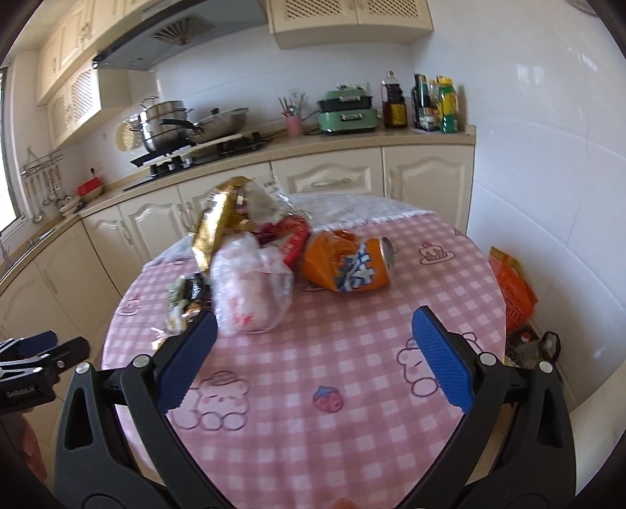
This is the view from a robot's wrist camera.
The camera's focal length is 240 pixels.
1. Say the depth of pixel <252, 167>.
about 82.1 cm
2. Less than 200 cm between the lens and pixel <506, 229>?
yes
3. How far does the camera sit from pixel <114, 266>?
about 105.5 cm
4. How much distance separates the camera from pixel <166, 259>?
about 39.0 cm
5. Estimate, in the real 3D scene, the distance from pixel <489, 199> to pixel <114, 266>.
about 190.6 cm
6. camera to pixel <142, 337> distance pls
about 22.8 cm
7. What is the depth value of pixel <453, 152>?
about 78.5 cm
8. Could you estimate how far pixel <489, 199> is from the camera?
about 75.2 cm
